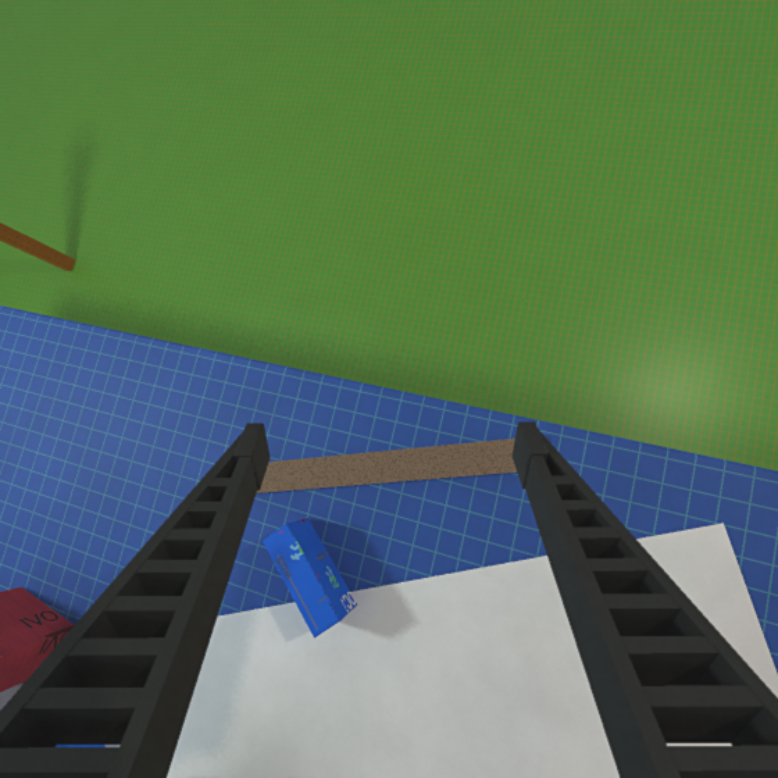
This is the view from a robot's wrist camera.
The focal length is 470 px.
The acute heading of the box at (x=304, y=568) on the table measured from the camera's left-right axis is 56 degrees.
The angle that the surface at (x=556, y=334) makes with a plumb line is 90 degrees.
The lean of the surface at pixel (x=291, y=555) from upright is 90 degrees.
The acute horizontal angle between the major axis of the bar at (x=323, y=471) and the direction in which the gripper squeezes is 4 degrees.
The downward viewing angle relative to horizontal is 74 degrees.
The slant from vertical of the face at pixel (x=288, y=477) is 90 degrees.
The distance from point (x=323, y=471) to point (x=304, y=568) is 8 centimetres.
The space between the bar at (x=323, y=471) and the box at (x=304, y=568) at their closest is 2 centimetres.
